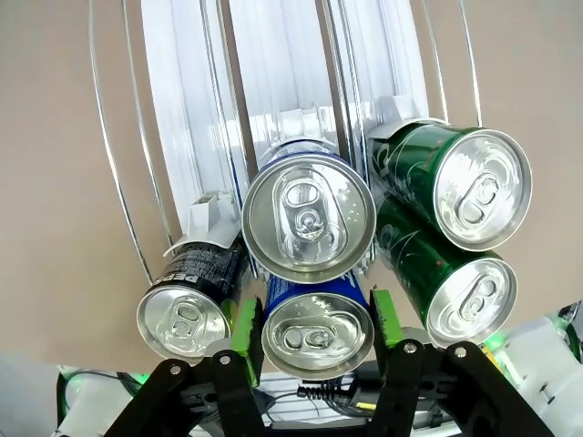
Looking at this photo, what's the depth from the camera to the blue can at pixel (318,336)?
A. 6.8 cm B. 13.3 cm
B.
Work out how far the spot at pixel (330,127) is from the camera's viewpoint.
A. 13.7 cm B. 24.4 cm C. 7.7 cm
B.
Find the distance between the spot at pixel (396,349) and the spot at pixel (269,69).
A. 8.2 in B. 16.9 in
A.
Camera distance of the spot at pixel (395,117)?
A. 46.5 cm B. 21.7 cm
B.
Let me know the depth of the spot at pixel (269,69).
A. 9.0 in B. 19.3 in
A.
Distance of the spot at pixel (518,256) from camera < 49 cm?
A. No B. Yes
B.
